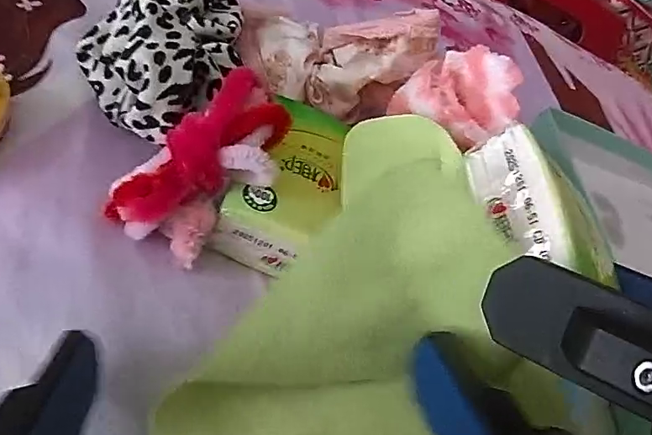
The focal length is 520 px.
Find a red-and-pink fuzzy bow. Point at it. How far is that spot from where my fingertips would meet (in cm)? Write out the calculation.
Where the fingertips would meet: pixel (251, 338), depth ≈ 13.1 cm
Red-and-pink fuzzy bow: pixel (197, 164), depth ≈ 14.2 cm
Ahead = object depth - fingertip depth = 14.2 - 13.1 = 1.1 cm
Right of the fingertips ≈ -1.5 cm
Down from the fingertips ≈ -4.6 cm
Straight-line distance = sqrt(ahead^2 + right^2 + down^2) = sqrt(1.1^2 + (-1.5)^2 + (-4.6)^2) = 5.0 cm
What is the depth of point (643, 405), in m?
0.064
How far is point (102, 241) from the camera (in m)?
0.150
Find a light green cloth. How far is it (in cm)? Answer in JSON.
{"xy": [339, 384], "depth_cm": 12.3}
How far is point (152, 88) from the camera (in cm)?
14.1
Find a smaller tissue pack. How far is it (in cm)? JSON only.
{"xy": [281, 189], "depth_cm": 15.8}
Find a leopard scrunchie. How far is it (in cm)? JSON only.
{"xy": [163, 38], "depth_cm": 14.3}
